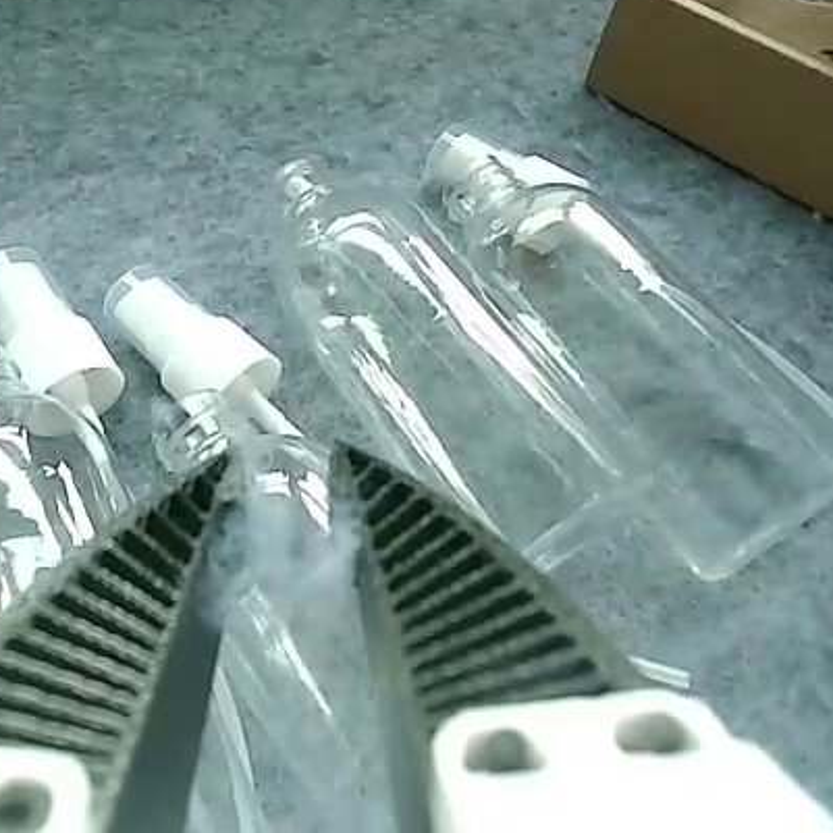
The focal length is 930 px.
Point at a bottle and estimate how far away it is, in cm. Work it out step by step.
Pixel: (755, 458)
Edge pixels: (473, 138), (792, 526)
Size in the image = sqrt((792 - 473)^2 + (526 - 138)^2) = 502 px
True size ≈ 12.7 cm
Distance = focal length * true size / size in the image = 930 * 12.7 / 502 = 23.5 cm
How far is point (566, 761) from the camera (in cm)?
7.4
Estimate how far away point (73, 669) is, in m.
0.09
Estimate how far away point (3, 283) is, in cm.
22.0
